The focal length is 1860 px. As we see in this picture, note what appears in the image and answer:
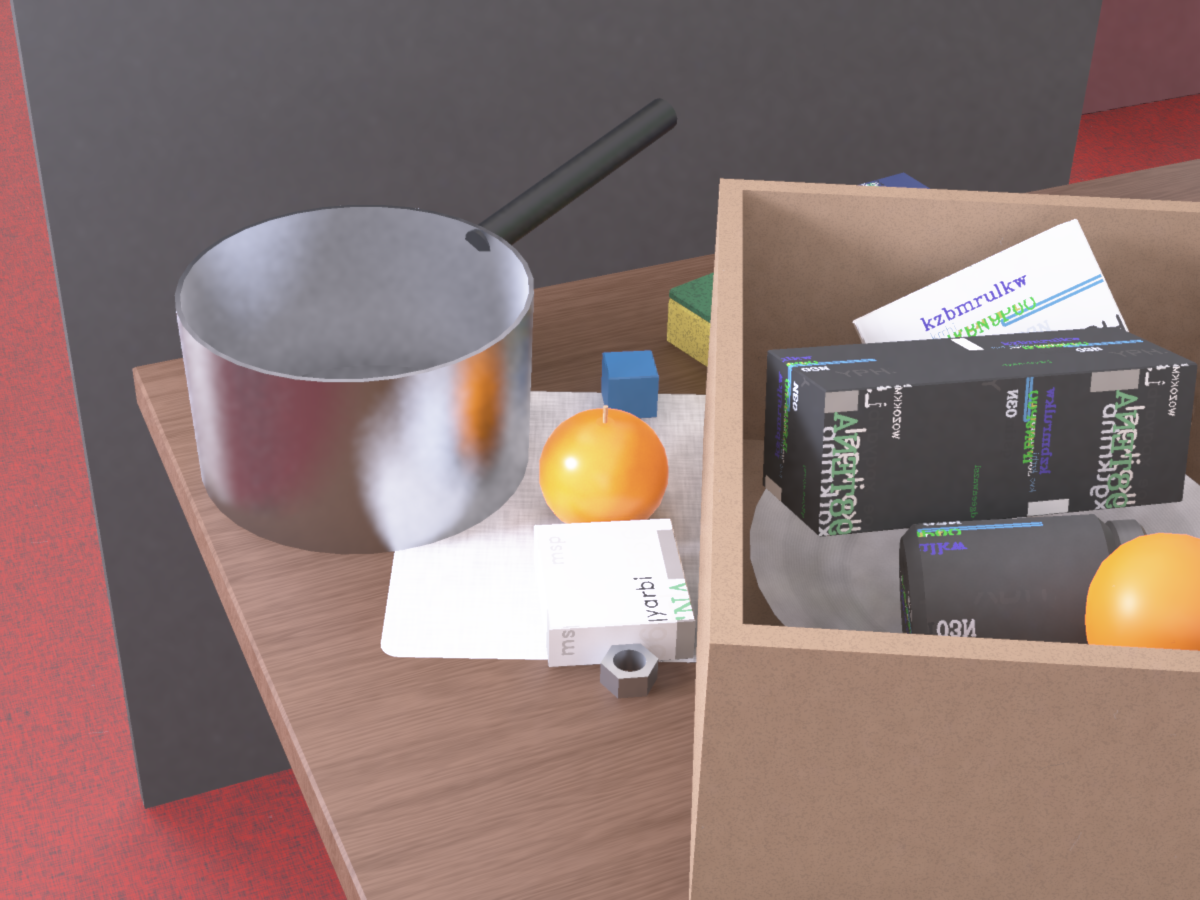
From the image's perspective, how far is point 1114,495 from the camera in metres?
0.892

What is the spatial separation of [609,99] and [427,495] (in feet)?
1.972

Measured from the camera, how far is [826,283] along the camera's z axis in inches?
41.76

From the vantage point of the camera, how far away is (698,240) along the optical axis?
163.5 cm

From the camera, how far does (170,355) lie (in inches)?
58.33

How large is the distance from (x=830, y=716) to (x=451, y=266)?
0.489m

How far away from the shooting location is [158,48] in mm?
1342

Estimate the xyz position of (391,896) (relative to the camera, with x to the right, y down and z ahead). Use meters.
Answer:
(-0.093, 0.199, 0.827)

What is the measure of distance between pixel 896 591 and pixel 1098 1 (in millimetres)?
915

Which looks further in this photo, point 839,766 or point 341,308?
point 341,308

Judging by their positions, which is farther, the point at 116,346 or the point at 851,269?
the point at 116,346

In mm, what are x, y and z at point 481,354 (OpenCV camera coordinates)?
(-63, -51, 989)

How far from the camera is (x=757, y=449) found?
1.116 metres

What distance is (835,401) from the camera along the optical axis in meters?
0.835

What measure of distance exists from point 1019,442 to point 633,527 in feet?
0.762

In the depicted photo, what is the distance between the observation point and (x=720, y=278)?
94.8cm

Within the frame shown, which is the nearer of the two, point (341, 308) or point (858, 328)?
point (858, 328)

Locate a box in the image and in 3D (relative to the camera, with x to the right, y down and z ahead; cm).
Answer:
(612, 590), at (0.7, 7.3, 96.5)
